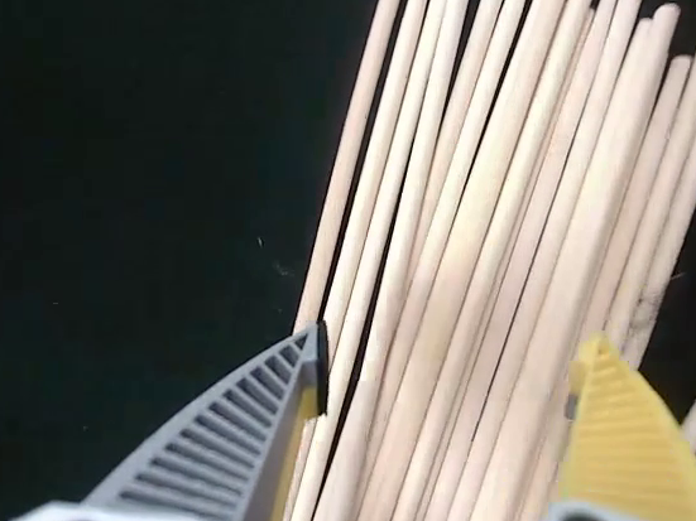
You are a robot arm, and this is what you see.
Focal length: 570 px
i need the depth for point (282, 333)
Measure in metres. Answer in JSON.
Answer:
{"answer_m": 0.166}
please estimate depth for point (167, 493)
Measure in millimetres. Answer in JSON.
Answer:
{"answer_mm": 85}
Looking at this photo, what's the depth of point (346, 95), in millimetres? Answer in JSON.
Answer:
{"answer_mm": 161}
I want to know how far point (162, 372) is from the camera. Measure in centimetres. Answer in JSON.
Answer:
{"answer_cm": 16.9}
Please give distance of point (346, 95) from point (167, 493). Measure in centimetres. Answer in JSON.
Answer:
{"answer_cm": 11.4}
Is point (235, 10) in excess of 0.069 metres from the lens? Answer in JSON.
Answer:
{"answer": true}
